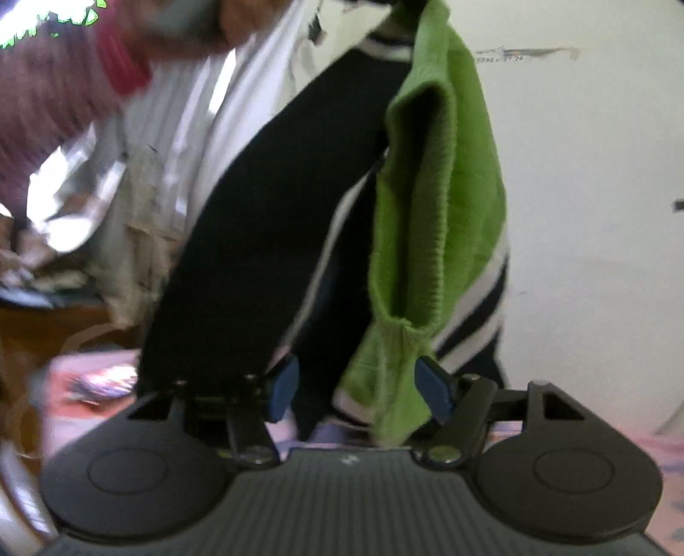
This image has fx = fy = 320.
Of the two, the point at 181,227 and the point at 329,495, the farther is the point at 181,227.
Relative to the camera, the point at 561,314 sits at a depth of 43.7 cm.
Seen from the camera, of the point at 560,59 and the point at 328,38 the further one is the point at 328,38.
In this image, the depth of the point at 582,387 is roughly 39.9 cm.
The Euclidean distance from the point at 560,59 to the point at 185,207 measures 122.5 cm.
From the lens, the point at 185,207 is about 103.8 cm away.
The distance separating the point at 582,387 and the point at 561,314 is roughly 12.9 cm.
